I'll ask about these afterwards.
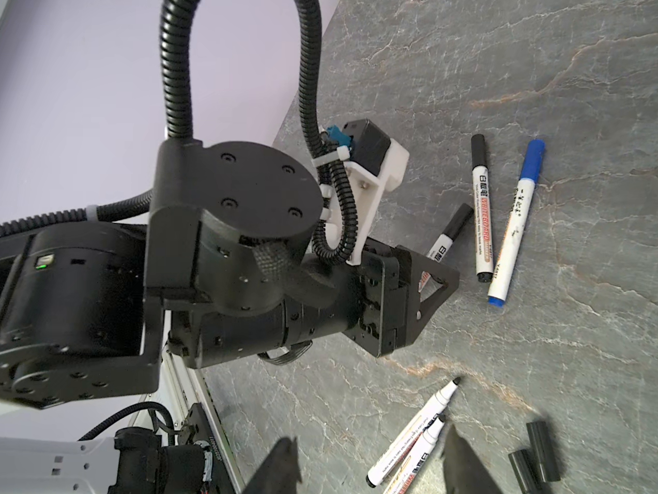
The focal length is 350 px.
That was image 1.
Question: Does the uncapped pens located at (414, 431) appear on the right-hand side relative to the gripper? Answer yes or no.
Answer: Yes

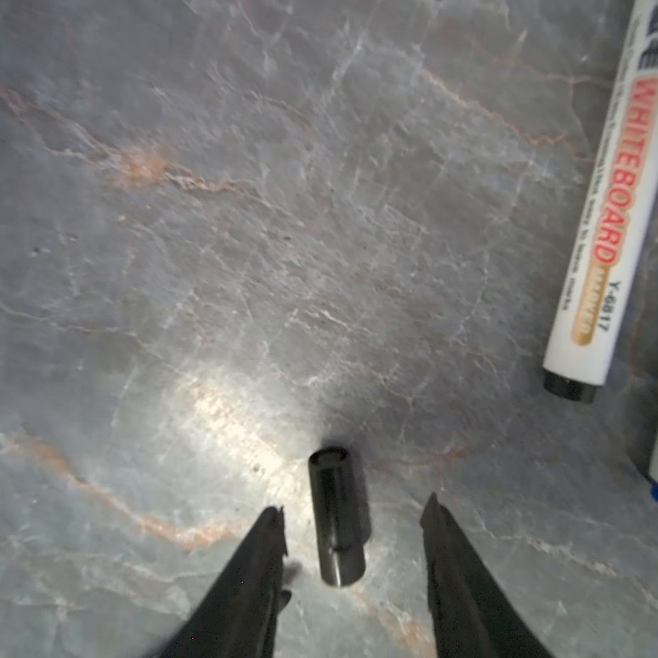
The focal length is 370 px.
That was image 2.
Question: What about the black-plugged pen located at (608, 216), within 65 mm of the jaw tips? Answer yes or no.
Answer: No

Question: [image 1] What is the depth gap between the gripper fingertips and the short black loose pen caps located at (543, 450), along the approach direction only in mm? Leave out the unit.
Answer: 93

